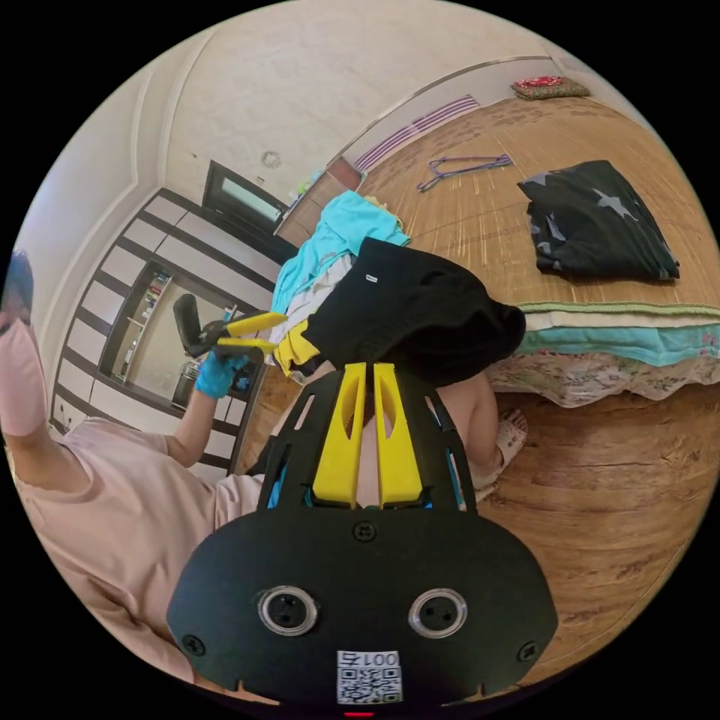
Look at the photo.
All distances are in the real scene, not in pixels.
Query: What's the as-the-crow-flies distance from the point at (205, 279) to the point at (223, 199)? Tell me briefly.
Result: Looks like 4.3 feet.
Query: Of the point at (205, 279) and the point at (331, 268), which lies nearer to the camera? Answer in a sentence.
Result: The point at (331, 268) sits closer.
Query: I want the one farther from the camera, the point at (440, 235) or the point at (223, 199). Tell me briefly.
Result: The point at (223, 199), by depth.
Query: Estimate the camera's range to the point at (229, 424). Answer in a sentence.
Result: It's 9.2 feet away.
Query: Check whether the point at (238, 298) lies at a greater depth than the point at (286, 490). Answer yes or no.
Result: Yes
